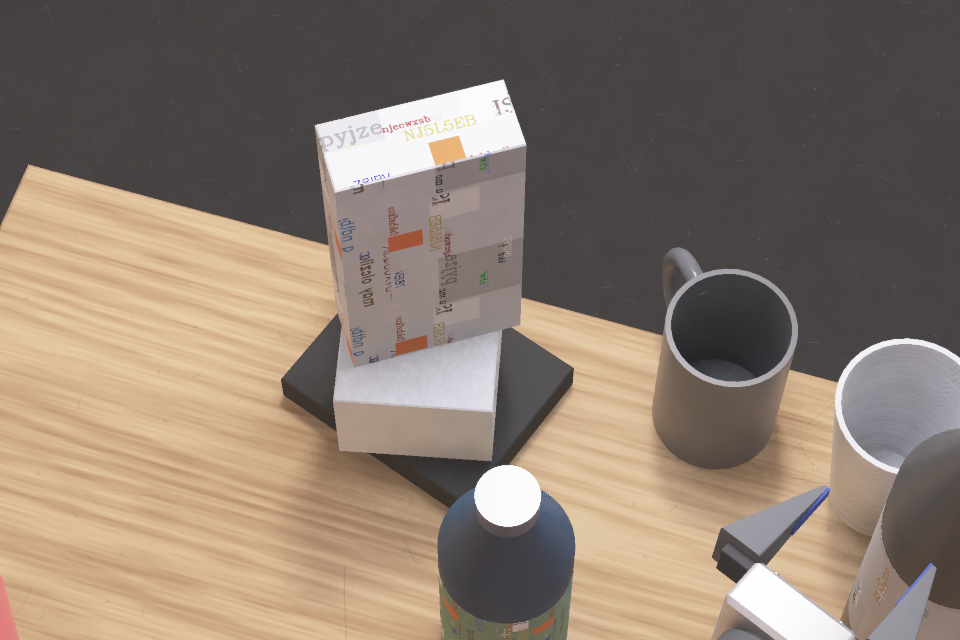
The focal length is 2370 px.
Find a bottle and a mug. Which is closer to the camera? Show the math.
Bottle: pixel (505, 561), depth ≈ 108.7 cm
Mug: pixel (724, 346), depth ≈ 129.5 cm
Depths: 108.7 < 129.5
Closer to the camera: bottle
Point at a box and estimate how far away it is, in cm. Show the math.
Position in the image: (425, 221)
Endpoints: (329, 247), (524, 200)
Size in the image = √((524 − 329)² + (247 − 200)²) = 201 px
Physical size ≈ 9.7 cm
Depth = focal length × physical size ÷ size in the image = 2370 × 9.7 ÷ 201 = 114.4 cm
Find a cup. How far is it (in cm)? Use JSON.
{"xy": [887, 421], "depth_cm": 126.1}
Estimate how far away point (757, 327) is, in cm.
126.0
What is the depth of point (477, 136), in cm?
107.0
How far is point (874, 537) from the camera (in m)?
1.129
